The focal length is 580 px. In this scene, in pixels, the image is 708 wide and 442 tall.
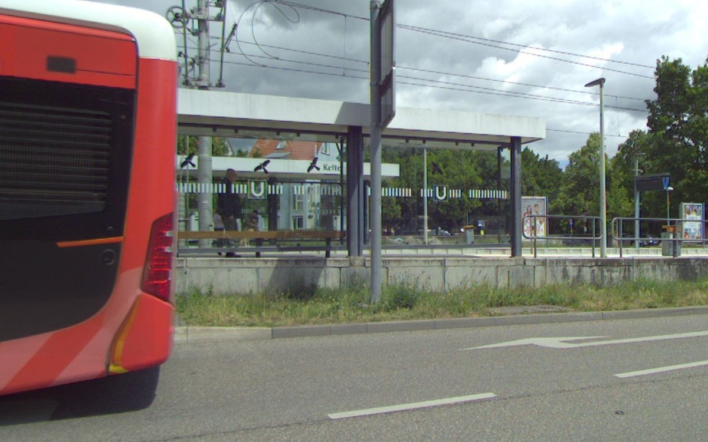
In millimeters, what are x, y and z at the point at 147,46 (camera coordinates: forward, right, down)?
(4553, -1515, -1247)

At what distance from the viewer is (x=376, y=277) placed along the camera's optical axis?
956 cm

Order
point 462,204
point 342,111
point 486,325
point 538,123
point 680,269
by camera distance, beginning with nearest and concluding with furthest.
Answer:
1. point 486,325
2. point 342,111
3. point 538,123
4. point 680,269
5. point 462,204

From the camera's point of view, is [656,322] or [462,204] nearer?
[656,322]

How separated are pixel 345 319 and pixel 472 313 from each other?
1917mm

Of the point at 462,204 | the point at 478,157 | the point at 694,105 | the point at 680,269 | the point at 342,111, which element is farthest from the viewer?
the point at 478,157

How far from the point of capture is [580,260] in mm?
12403

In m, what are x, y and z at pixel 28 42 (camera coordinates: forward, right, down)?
(4.27, -2.19, -1.17)

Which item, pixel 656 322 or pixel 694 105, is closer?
pixel 656 322

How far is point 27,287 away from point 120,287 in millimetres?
578

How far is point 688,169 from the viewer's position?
36409mm

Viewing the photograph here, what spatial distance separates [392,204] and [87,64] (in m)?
27.7

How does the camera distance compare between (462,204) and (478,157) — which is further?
(478,157)

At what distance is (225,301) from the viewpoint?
856 centimetres

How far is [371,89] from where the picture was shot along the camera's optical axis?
31.2ft

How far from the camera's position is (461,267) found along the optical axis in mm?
11586

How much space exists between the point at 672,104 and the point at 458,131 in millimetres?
35555

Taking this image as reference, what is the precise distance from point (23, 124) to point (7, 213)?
0.62 meters

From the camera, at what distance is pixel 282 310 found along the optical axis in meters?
8.55

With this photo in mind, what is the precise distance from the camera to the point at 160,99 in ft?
15.1

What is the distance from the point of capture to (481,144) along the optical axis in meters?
13.7

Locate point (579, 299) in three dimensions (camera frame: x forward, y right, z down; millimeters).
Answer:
(9846, 3978, 1333)

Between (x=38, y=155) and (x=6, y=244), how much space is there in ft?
2.06
